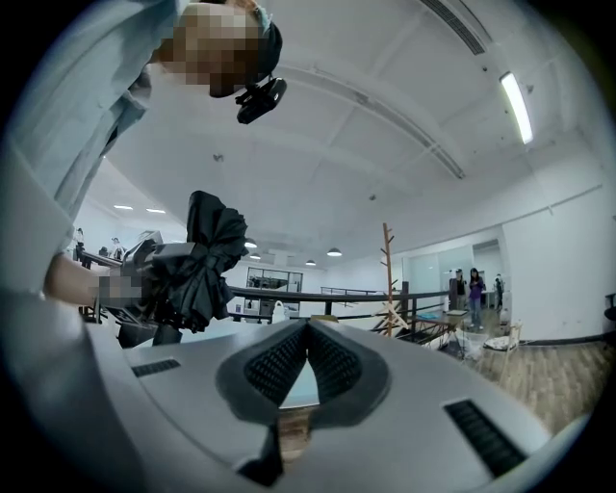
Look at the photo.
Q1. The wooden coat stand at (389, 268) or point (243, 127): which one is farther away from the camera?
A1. point (243, 127)

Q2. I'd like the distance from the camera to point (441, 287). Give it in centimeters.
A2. about 387.2 cm

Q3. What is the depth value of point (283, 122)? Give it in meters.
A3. about 2.082 m

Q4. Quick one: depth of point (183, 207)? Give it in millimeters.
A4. about 2938 mm

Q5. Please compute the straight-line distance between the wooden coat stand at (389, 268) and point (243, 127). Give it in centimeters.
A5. about 322.0 cm

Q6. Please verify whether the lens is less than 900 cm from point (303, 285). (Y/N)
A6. Y

